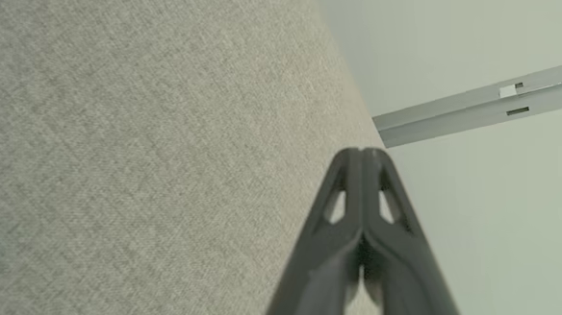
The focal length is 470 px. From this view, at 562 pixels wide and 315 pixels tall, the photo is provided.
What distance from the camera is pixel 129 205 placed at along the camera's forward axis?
179 millimetres

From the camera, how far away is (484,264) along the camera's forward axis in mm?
908

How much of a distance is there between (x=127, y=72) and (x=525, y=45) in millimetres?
626

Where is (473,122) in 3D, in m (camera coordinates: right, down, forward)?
(0.319, -0.059, 0.738)

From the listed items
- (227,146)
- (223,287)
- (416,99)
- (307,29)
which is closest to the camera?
(223,287)

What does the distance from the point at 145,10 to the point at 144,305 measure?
0.12m

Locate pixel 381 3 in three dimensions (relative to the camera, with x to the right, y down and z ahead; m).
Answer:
(0.148, -0.228, 0.665)

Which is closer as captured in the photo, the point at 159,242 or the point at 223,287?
the point at 159,242

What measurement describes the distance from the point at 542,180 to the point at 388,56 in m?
0.35

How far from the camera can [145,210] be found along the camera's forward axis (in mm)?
185

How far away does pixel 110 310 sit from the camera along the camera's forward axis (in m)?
0.17

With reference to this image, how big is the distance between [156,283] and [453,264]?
859 millimetres

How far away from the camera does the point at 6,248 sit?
144 millimetres

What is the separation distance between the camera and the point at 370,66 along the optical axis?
2.399 ft

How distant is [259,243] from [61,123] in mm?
110

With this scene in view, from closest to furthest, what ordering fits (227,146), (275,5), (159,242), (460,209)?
1. (159,242)
2. (227,146)
3. (275,5)
4. (460,209)

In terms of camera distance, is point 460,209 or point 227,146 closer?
point 227,146

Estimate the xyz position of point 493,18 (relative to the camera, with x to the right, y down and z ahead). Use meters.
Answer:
(0.304, -0.200, 0.630)

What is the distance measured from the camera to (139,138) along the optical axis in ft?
0.62

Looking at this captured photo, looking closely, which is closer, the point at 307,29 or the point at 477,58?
the point at 307,29

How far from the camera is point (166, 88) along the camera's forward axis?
0.21m

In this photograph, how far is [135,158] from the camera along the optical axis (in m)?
0.18

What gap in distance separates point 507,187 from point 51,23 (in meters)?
0.79
